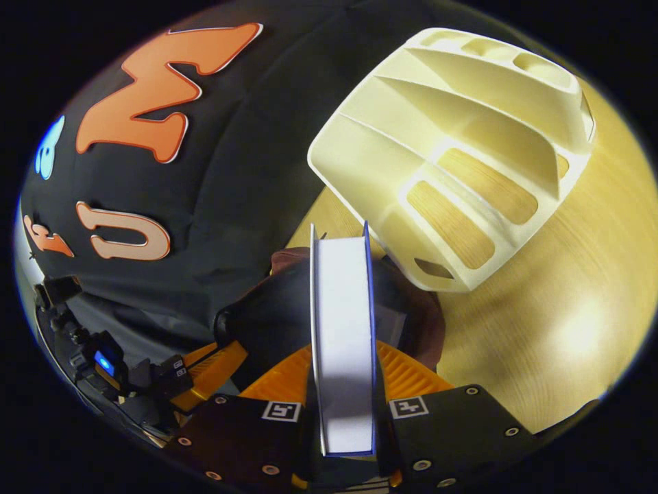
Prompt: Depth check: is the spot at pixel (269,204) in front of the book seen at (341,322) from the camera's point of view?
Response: no

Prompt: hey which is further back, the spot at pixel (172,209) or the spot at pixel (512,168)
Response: The spot at pixel (172,209) is the more distant one.

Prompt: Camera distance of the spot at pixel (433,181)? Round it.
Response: The camera is 0.31 m from the spot at pixel (433,181).

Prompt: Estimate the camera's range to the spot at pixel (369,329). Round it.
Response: Approximately 0.11 m.

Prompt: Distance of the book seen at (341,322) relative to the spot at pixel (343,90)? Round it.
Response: The distance is about 0.45 m.

